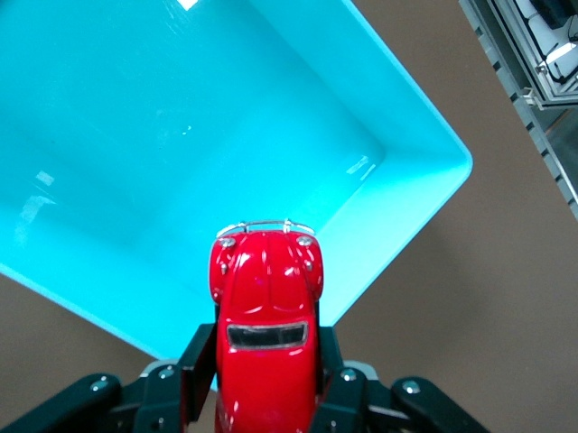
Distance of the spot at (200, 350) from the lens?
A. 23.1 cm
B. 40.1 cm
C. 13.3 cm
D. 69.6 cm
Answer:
C
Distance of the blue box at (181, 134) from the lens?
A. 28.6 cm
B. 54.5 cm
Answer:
A
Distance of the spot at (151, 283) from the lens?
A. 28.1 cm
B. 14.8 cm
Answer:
A
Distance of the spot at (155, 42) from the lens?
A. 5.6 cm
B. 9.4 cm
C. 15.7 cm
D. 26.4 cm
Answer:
D
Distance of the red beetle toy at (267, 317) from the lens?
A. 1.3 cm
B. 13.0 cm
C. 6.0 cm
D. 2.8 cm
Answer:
B
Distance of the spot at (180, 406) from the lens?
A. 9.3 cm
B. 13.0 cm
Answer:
A
